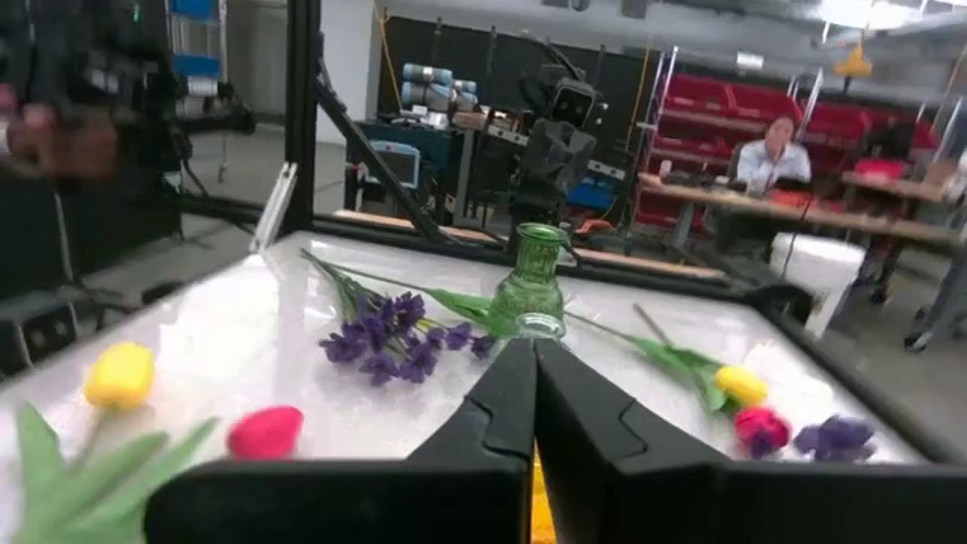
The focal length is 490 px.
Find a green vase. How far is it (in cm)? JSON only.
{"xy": [529, 292], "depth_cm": 44.9}
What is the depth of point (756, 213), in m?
3.02
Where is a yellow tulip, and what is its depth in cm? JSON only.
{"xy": [123, 372], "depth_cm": 31.8}
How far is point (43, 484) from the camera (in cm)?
24.9
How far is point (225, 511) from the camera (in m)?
0.04
